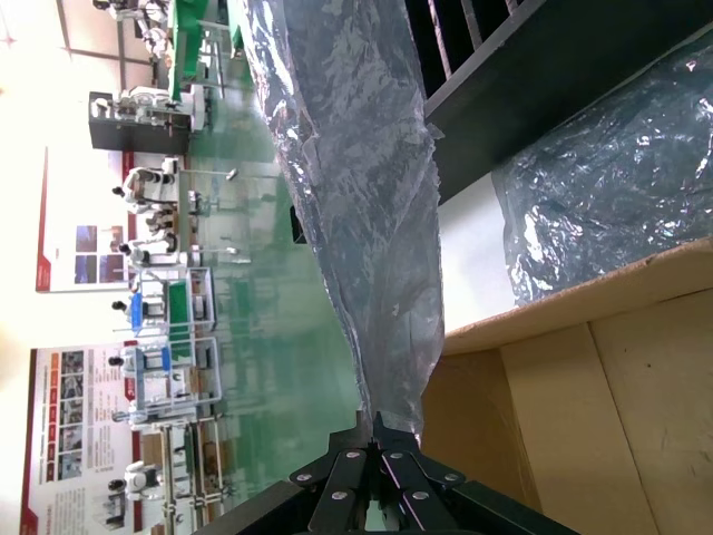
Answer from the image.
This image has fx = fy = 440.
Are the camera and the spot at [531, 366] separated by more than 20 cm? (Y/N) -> Y
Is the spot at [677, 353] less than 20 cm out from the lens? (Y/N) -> N
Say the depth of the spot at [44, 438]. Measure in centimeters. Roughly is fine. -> Approximately 599 cm.
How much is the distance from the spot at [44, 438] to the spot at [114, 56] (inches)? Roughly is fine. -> Roughly 227 in in a straight line.
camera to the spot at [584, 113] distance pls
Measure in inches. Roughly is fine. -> About 16 in from the camera.
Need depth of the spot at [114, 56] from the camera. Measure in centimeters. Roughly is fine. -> About 680 cm.
